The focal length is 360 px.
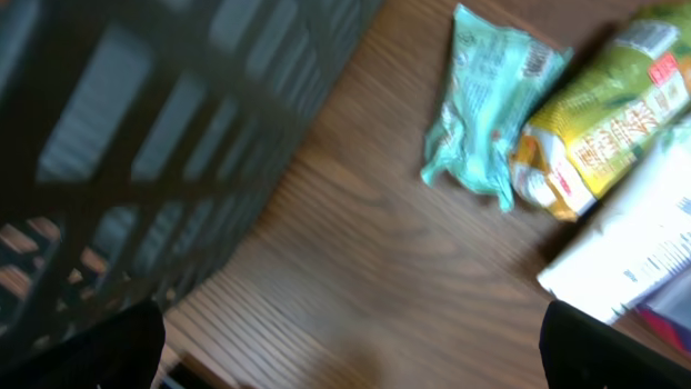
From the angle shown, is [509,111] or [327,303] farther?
[327,303]

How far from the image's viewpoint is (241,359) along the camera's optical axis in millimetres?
287

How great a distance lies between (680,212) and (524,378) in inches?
5.92

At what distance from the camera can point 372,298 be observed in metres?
0.274

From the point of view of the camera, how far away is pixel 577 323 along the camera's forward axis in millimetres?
77

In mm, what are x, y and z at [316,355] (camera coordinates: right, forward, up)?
(-23, 280, -125)

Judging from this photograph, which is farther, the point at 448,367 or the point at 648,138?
the point at 448,367

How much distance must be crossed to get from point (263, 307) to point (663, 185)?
11.22 inches

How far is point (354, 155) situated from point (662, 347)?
0.847ft

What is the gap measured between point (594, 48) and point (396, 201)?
0.178m

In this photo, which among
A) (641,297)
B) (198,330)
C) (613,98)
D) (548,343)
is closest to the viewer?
(548,343)

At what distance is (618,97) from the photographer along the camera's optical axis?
0.206m

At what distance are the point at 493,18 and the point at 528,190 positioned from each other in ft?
0.433

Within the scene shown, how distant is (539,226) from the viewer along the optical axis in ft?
0.853

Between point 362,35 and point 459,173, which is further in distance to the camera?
point 362,35

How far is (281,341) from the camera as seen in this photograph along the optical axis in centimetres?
28.3

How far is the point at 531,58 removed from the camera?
23.6 cm

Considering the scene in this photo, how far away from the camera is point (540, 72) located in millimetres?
233

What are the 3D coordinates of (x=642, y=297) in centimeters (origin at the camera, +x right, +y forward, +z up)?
(19.4, 23.3, -6.7)

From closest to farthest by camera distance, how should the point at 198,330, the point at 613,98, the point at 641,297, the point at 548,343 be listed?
1. the point at 548,343
2. the point at 613,98
3. the point at 641,297
4. the point at 198,330

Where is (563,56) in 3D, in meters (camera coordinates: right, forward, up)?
(0.148, 0.242, 0.094)

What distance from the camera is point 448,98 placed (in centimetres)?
23.7

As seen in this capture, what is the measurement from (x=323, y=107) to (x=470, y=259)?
6.23 inches
